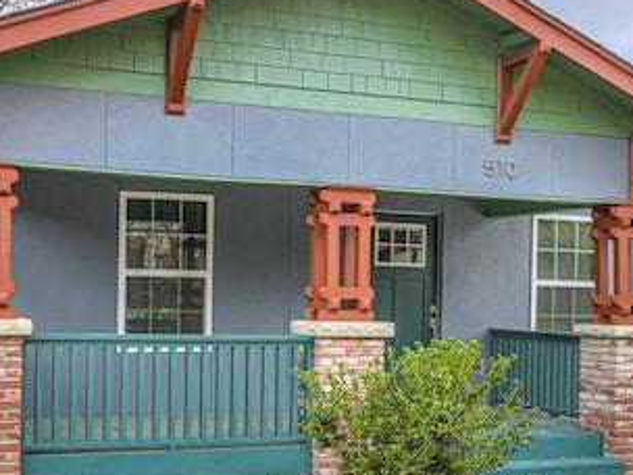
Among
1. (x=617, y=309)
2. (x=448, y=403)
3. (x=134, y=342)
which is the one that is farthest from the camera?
(x=617, y=309)

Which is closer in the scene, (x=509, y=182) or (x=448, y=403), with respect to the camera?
(x=448, y=403)

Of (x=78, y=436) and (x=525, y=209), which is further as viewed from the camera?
(x=525, y=209)

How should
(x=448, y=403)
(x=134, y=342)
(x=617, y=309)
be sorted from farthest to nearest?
(x=617, y=309), (x=134, y=342), (x=448, y=403)

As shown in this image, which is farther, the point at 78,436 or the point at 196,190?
the point at 196,190

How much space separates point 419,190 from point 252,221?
6.78 feet

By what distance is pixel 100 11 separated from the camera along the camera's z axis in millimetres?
6803

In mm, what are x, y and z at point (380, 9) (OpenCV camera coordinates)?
(549, -1961, 8043)

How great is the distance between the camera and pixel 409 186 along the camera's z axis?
798 centimetres

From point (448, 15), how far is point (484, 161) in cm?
133

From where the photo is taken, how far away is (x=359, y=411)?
6.06m

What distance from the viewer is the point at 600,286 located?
348 inches

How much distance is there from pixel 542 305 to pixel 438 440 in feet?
17.2

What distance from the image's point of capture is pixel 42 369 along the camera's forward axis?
769 centimetres

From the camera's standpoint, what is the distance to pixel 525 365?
9.91 m

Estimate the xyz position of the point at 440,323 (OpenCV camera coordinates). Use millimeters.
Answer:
(1356, 943, 10196)

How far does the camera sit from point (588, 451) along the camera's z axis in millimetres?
8473

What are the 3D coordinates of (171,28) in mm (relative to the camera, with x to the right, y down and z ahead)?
(-1122, -1628, 7300)

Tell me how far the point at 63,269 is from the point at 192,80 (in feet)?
8.13

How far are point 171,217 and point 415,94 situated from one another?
2689 mm

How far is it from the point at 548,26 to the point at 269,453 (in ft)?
14.1

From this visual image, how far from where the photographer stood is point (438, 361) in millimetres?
6057

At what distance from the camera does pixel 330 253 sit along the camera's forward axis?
7.67 metres
